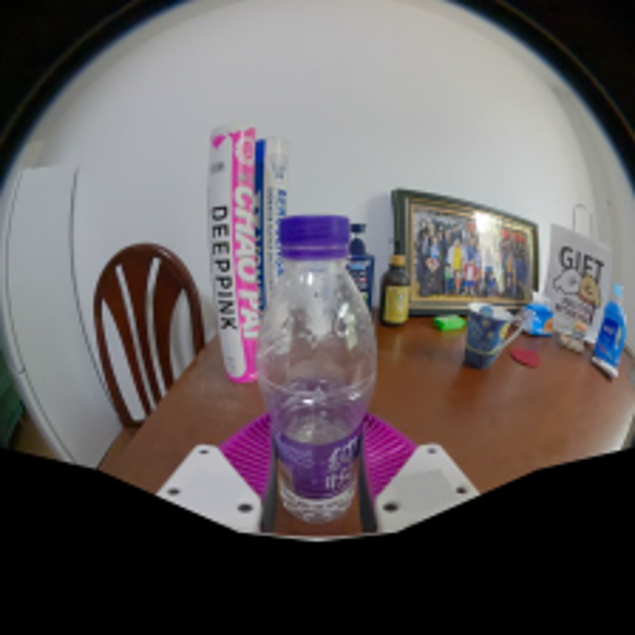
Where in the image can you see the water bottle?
(313, 369)

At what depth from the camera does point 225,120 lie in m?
0.514

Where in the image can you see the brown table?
[483,398]

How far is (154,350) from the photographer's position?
611 millimetres

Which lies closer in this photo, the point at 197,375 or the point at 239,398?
the point at 239,398

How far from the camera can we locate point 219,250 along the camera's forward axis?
0.300 m

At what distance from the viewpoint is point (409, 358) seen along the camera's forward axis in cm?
43.7

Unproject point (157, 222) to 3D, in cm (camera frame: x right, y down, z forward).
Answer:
(-49.4, -28.6, 59.6)

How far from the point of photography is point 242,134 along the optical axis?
0.819 feet

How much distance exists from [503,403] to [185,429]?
0.457 meters

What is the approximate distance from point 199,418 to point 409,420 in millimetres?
276

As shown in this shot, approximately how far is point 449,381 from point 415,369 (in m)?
0.065

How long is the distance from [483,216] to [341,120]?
0.516 m

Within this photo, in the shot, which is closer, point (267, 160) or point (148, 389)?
point (267, 160)

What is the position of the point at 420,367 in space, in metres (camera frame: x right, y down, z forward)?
(0.180, 0.090, 0.405)

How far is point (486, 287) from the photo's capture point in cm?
63.6

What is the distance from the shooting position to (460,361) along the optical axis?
16.35 inches

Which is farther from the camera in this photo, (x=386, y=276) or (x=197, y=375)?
(x=386, y=276)

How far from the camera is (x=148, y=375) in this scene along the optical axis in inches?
24.18
